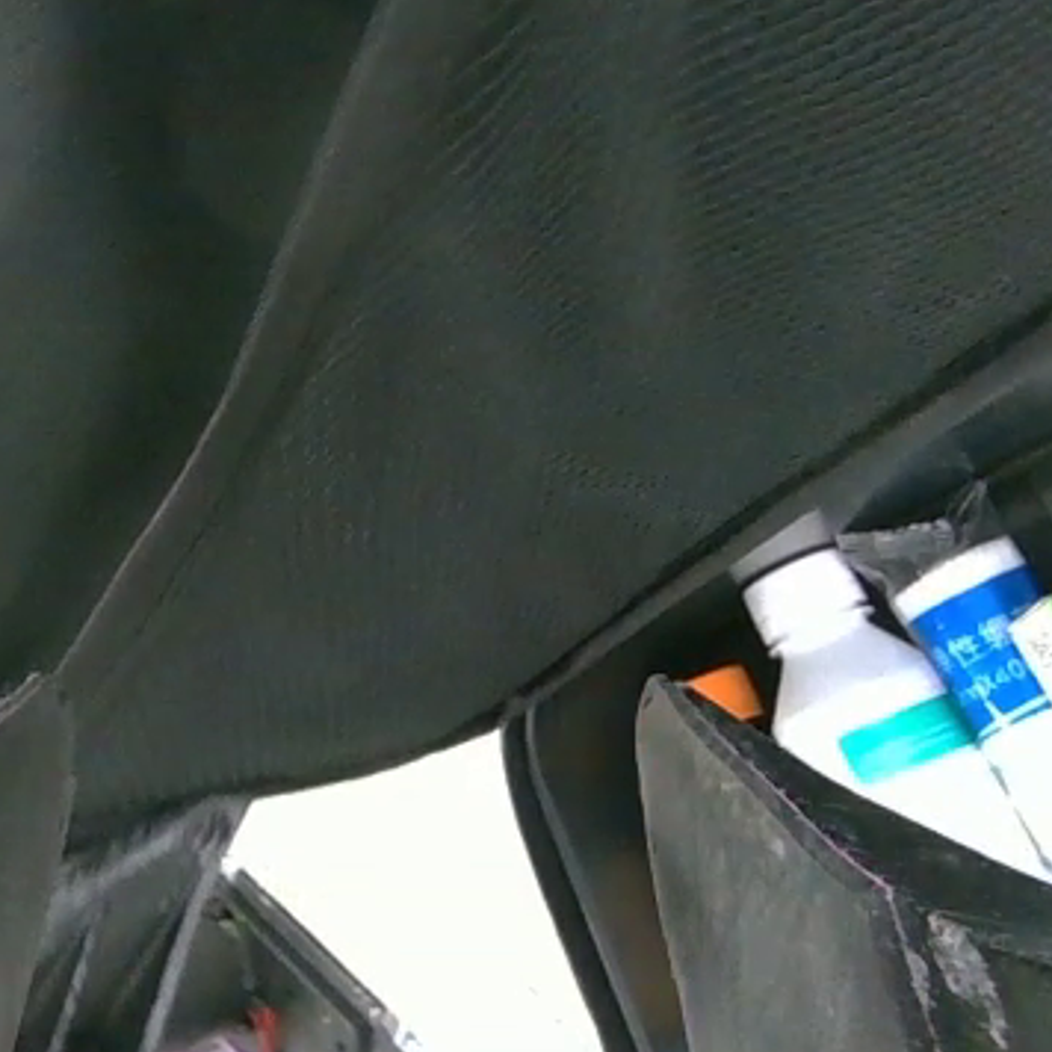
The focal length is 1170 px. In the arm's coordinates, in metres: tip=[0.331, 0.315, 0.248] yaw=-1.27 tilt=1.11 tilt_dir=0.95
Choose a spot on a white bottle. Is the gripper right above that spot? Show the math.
White bottle: pixel (864, 707)
Going straight down, the gripper lands at: (1033, 584)
Offset right in the picture ≈ -0.033 m
Offset up in the picture ≈ -0.032 m
Picture right, in the arm's axes = (cos(yaw), sin(yaw)) = (cos(-1.27), sin(-1.27)) = (0.296, -0.955)
Picture up, in the arm's axes = (-sin(yaw), cos(yaw)) = (0.955, 0.296)
Move = offset right · picture right + offset up · picture up = -0.033 · (0.296, -0.955) + (-0.032) · (0.955, 0.296) = (-0.040, 0.022) m
Target = tip + move = (0.331, 0.315) + (-0.040, 0.022) = (0.291, 0.337) m
Length of the move = √((-0.040)² + 0.022²) = 0.046 m
Lined up (within 0.02 m)? 0.046 ≥ 0.02, so no
